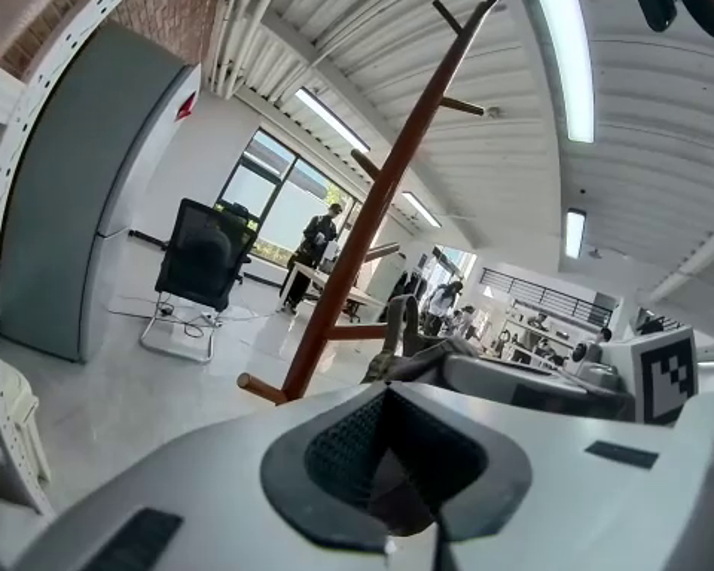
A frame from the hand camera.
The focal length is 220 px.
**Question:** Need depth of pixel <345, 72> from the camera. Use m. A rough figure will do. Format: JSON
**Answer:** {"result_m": 1.9}

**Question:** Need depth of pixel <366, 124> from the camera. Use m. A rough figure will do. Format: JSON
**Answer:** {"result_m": 2.4}

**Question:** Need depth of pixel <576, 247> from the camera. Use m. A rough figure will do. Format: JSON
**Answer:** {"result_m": 2.1}

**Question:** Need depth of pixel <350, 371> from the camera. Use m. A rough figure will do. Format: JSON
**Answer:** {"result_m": 2.3}

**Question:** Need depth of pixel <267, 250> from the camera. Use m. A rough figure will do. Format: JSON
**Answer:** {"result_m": 4.3}

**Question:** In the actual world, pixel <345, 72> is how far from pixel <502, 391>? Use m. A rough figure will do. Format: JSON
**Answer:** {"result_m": 3.1}

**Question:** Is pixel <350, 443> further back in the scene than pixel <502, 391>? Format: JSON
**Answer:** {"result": false}

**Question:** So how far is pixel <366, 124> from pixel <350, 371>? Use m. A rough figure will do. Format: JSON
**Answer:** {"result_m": 2.9}

